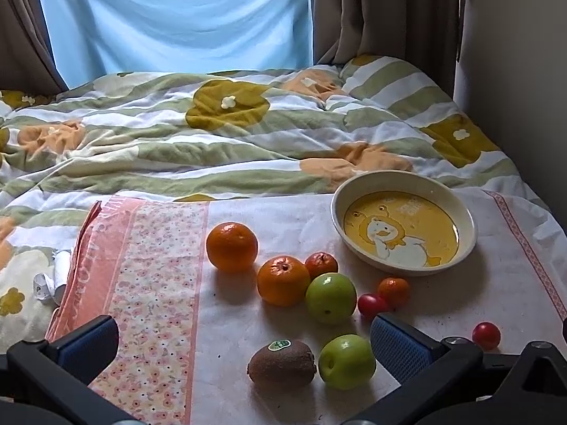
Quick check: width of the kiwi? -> I'd estimate 62 millimeters.
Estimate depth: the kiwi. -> I'd say 339 millimeters.
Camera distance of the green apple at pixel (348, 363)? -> Its depth is about 325 millimeters.
